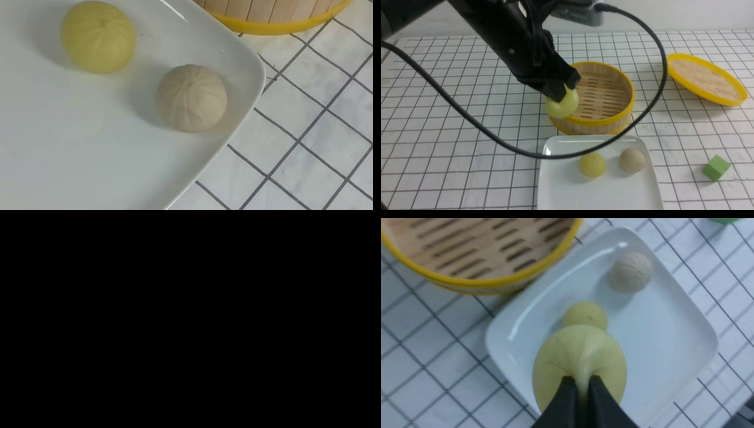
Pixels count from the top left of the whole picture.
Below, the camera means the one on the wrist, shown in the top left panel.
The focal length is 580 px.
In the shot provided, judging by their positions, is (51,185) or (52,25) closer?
(51,185)

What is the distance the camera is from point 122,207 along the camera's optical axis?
16.02 inches

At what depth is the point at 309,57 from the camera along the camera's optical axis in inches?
19.18

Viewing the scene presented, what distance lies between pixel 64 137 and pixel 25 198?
0.173ft

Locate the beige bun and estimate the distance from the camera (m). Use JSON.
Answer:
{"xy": [192, 98], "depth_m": 0.408}

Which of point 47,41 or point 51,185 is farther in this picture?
point 47,41

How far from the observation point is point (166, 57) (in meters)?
0.47

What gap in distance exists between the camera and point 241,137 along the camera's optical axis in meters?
0.45

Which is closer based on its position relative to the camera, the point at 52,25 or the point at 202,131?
the point at 202,131

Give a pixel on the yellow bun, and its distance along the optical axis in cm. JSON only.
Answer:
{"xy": [97, 36], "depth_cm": 42.6}

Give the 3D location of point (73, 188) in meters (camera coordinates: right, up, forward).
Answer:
(-0.080, -0.060, 0.412)

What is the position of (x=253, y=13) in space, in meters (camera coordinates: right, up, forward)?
(0.054, 0.073, 0.470)

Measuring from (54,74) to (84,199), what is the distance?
0.11 metres

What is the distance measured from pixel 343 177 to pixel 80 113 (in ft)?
0.68

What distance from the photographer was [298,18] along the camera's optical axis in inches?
18.90

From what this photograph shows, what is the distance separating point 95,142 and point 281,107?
0.489 ft

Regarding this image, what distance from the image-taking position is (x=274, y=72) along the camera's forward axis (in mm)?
478

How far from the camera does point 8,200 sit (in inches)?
15.98

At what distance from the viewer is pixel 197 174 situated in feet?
1.34
